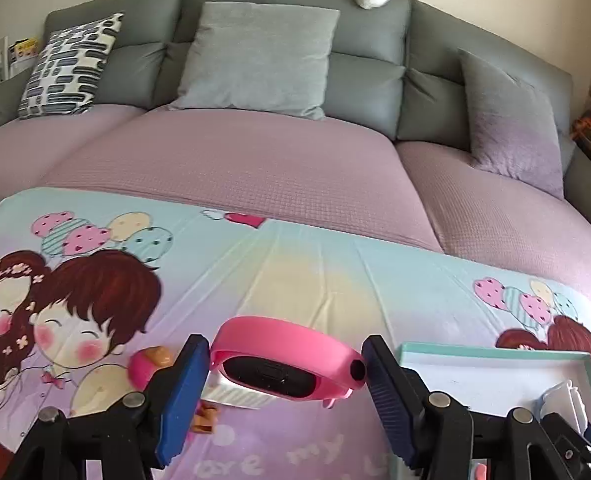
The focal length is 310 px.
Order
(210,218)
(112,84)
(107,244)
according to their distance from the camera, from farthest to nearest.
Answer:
(112,84) → (210,218) → (107,244)

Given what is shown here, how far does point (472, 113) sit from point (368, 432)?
85.9cm

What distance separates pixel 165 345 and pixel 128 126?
606 mm

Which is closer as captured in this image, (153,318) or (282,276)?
(153,318)

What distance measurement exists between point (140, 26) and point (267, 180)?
888mm

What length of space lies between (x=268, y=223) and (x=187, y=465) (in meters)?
0.29

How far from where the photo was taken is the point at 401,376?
79 millimetres

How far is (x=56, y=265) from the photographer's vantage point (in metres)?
0.26

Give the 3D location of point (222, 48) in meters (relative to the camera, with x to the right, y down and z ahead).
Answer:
(-0.185, -0.509, 0.676)

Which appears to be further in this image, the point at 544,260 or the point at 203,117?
the point at 203,117

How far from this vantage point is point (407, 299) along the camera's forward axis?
0.31 metres

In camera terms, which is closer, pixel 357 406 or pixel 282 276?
pixel 357 406

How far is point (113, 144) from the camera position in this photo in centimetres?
53.8

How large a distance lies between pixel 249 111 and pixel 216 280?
555mm

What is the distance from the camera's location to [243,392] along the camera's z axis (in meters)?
0.18

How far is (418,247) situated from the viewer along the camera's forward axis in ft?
1.41

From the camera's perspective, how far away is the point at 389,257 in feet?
1.18

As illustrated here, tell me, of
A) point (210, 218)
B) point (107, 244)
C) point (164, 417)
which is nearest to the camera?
point (164, 417)

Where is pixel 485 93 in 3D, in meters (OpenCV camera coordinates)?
(0.548, -0.431, 0.681)

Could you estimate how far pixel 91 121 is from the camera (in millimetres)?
684

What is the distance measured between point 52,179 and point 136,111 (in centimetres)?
50.7

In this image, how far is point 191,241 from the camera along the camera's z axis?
1.080 ft

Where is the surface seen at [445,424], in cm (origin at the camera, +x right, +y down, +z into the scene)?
(3.7, 4.4, 5.8)
